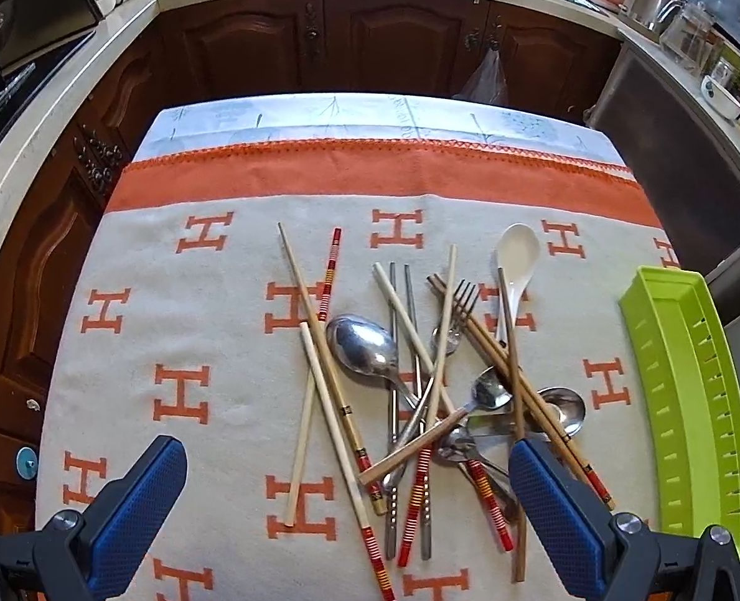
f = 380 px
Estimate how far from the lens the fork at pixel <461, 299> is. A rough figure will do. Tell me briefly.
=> The depth of the fork at pixel <461, 299> is 305 millimetres.
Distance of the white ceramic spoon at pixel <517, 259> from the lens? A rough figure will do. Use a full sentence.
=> The z-distance from the camera to the white ceramic spoon at pixel <517, 259> is 318 millimetres.
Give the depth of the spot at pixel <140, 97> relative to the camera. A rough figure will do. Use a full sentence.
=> From the lens, the spot at pixel <140, 97> is about 566 millimetres away.
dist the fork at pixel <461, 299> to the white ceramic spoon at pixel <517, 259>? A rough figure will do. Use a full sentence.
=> The distance of the fork at pixel <461, 299> from the white ceramic spoon at pixel <517, 259> is about 67 millimetres.
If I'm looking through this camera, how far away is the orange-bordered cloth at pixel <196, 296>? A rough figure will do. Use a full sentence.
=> The distance from the camera to the orange-bordered cloth at pixel <196, 296> is 293 millimetres.
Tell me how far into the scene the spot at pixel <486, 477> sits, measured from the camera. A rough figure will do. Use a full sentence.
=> The z-distance from the camera to the spot at pixel <486, 477> is 236 millimetres.
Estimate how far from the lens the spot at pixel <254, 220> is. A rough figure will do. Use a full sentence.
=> The range from the camera to the spot at pixel <254, 220> is 334 millimetres.
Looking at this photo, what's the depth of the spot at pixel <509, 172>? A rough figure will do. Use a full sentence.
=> From the look of it, the spot at pixel <509, 172> is 395 millimetres from the camera.
